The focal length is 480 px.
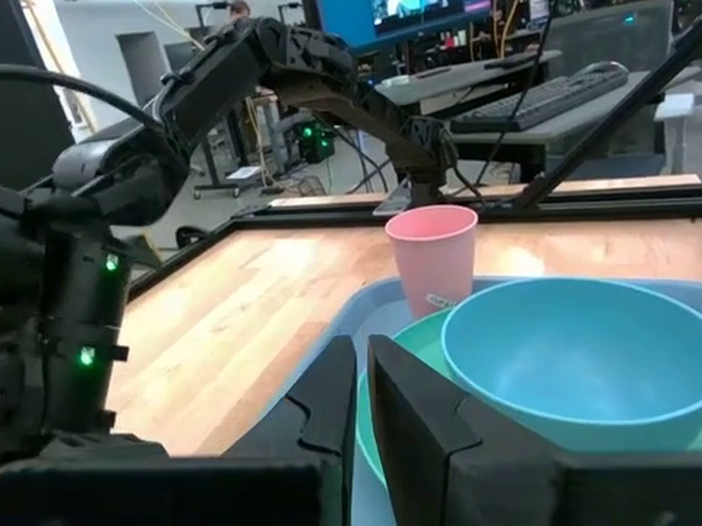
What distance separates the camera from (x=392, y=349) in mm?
97

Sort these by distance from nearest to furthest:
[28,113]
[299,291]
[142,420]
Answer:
[142,420], [299,291], [28,113]

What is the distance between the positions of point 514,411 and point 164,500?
0.771 ft

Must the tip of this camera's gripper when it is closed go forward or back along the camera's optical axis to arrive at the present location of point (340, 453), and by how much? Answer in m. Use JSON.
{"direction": "back", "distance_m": 0.049}

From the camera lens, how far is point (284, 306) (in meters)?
0.582

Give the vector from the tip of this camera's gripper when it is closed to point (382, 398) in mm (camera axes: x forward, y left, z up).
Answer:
(-20, -5, -5)

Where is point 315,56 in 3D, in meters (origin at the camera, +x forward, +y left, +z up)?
(0.448, 0.035, 0.196)

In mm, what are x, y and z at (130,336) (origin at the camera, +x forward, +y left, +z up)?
(575, 279, -93)

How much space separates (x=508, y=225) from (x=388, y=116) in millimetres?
240

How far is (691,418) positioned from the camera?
0.228 m

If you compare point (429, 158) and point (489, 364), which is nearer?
point (489, 364)

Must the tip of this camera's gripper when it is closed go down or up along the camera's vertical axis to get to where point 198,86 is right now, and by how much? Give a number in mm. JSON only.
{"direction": "up", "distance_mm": 154}

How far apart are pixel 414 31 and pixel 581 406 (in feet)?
4.371

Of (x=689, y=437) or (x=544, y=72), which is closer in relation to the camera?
(x=689, y=437)

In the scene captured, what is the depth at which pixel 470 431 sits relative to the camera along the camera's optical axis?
0.065m

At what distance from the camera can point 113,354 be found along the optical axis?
28.4cm

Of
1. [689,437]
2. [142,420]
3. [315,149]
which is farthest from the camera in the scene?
[315,149]

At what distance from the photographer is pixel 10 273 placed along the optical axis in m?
0.238

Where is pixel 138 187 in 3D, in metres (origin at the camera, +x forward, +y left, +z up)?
(0.286, 0.133, 0.047)

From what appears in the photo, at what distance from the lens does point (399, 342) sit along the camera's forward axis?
0.412 m

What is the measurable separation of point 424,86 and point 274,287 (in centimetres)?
90.4

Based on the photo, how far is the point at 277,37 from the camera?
0.413 metres

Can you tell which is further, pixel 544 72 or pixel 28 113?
pixel 28 113

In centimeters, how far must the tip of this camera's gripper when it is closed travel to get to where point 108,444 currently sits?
18.7

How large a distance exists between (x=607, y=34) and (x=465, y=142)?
6.036 feet

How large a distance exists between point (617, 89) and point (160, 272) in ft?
3.479

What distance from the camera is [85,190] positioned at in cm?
26.7
